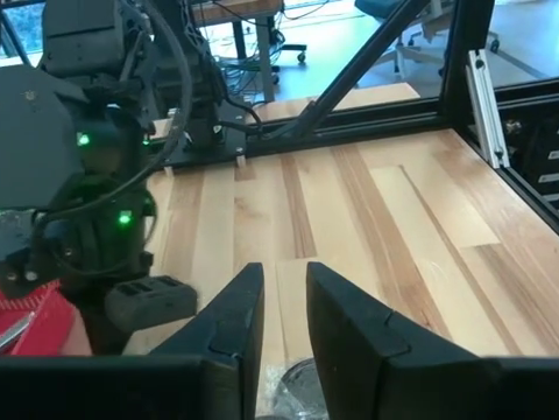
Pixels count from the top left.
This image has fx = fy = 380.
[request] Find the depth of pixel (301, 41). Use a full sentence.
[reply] Relative to the camera, pixel (301, 41) sits at a depth of 136.7 inches.
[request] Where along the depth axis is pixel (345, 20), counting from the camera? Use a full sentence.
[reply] The camera sees pixel (345, 20) at a depth of 151.7 inches.
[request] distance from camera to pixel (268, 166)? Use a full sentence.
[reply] The camera sees pixel (268, 166) at a depth of 20.9 inches.
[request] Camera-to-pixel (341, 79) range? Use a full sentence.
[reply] The z-distance from the camera to pixel (341, 79) is 19.5 inches.
